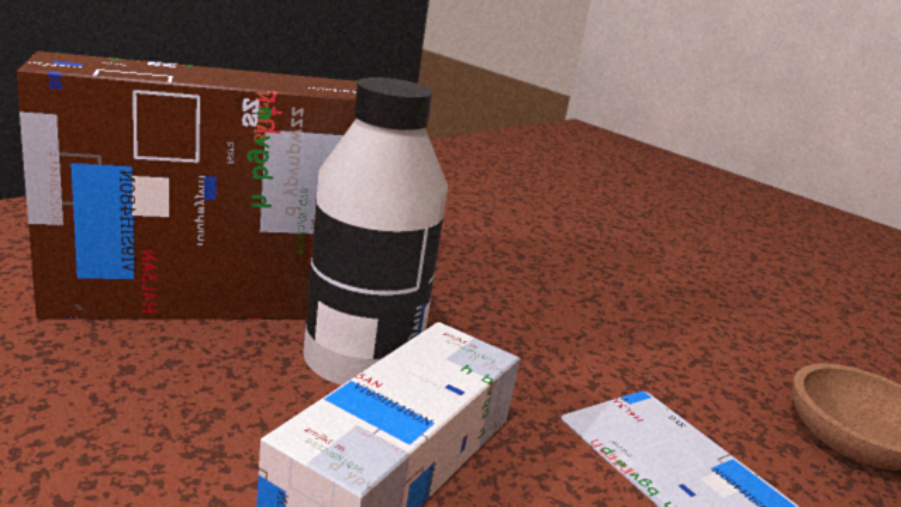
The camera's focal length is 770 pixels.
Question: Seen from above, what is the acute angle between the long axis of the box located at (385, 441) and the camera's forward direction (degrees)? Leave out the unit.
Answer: 28

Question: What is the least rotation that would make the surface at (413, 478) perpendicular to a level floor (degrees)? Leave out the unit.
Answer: 0

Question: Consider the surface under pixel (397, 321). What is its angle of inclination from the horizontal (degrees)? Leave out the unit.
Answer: 90

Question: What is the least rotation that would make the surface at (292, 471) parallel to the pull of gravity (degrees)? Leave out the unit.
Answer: 0

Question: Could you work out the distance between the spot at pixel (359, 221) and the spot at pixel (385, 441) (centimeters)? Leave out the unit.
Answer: 9

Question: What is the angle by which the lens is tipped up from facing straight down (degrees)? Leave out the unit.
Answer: 66

